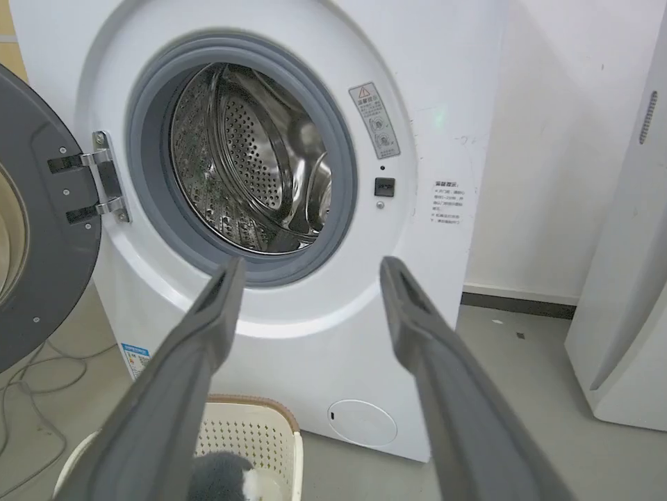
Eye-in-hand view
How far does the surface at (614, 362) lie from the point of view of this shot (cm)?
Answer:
62.9 centimeters
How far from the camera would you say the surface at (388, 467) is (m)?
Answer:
0.588 meters
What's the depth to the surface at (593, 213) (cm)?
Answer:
80.4 centimeters
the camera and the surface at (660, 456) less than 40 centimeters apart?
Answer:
Nope
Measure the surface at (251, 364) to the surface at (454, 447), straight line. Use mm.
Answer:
551 millimeters
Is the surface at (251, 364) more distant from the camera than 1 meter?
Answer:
Nope
